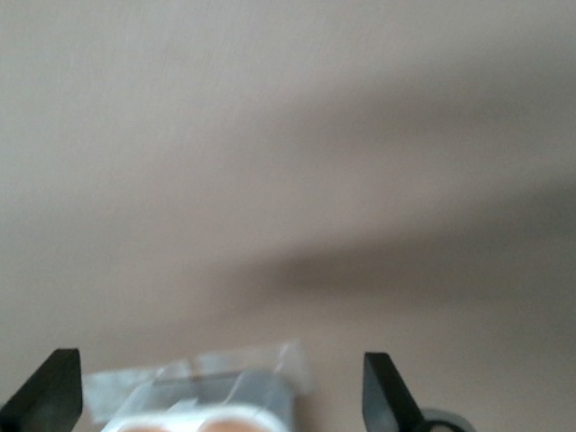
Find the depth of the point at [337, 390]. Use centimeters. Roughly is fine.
26
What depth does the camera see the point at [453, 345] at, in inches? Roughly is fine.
10
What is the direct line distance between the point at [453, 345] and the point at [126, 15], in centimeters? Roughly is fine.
22
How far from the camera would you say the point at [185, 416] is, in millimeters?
234
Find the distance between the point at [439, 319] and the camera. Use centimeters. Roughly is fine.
24
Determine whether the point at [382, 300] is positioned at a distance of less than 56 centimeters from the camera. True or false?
true
